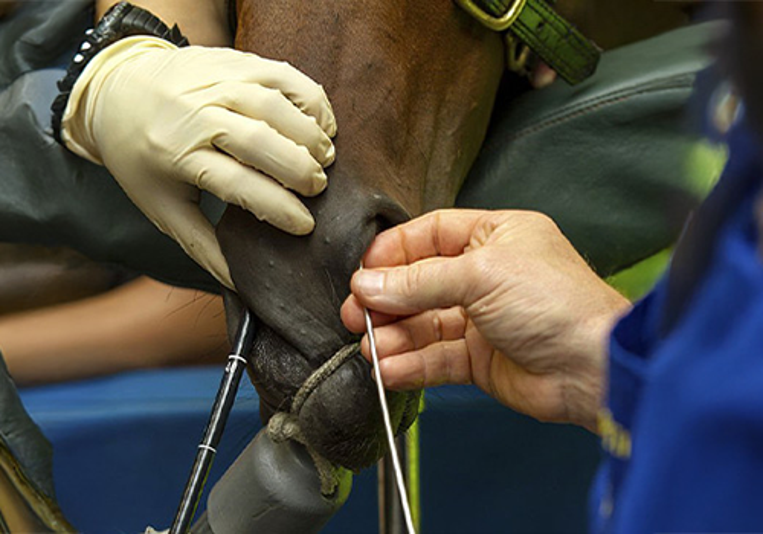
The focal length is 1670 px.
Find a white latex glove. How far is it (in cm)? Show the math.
Pixel: (202, 135)
Endpoints: (70, 98), (324, 174)
Size in pixels = √((324 − 70)² + (174 − 98)²) = 265 px
Actual size ≈ 17.5 cm
Depth = focal length × actual size ÷ size in pixels = 1670 × 17.5 ÷ 265 = 110.3 cm
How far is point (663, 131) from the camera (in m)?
1.367
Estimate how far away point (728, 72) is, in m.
0.676
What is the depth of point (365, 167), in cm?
107.5
